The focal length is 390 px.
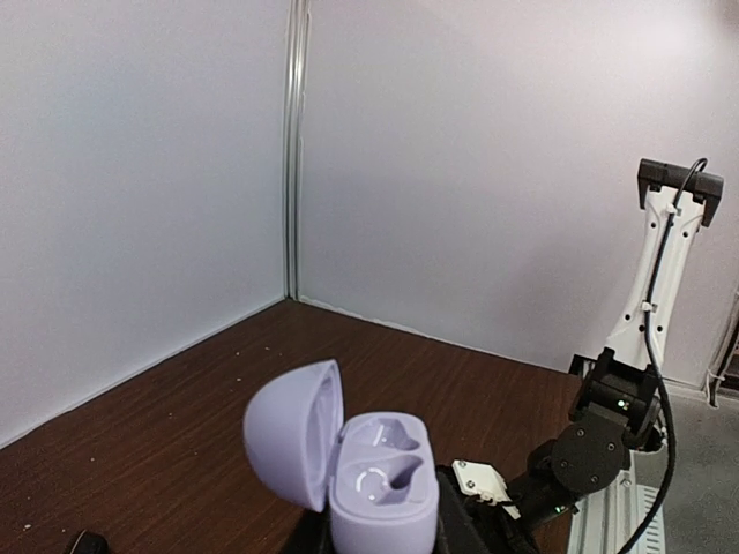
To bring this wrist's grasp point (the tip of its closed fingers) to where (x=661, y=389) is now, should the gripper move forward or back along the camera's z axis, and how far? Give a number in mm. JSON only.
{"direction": "forward", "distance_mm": 192}

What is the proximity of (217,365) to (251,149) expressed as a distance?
462mm

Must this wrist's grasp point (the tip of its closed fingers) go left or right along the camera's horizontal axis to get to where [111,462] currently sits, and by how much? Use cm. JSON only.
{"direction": "left", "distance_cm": 35.9}

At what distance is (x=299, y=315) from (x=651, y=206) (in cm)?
73.0

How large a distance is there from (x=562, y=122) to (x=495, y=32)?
0.718 feet

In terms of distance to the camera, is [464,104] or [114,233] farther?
[464,104]

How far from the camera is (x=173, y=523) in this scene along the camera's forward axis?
1.104 feet

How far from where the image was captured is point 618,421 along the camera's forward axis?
0.811 ft

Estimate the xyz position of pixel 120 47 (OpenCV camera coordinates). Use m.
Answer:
(-0.420, -0.390, 0.448)

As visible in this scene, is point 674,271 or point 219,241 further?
point 219,241

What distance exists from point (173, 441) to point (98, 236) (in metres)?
0.34

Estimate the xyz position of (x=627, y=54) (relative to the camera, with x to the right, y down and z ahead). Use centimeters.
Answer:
(44.7, -42.2, 51.4)

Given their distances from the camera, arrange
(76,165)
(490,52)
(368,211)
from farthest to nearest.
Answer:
(368,211) > (490,52) > (76,165)

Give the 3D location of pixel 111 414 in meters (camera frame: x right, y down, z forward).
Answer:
(-0.415, 0.195, 0.481)

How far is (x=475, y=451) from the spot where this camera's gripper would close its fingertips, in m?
0.45

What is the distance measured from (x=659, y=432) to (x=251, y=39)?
108.0 cm

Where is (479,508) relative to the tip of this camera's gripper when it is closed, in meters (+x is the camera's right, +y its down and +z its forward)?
(0.084, 0.135, 0.195)

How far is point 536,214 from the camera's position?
0.69 meters

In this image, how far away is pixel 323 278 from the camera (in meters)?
0.96

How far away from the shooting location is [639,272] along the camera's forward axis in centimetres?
31.5

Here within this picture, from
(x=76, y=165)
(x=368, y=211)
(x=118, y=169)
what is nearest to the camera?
(x=76, y=165)

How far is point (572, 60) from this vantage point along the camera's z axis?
566 mm

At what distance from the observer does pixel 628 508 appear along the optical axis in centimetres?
36.9

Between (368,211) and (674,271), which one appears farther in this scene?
(368,211)

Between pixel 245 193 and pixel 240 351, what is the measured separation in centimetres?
34.3

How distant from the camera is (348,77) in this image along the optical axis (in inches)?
30.68

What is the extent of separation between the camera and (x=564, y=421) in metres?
0.55
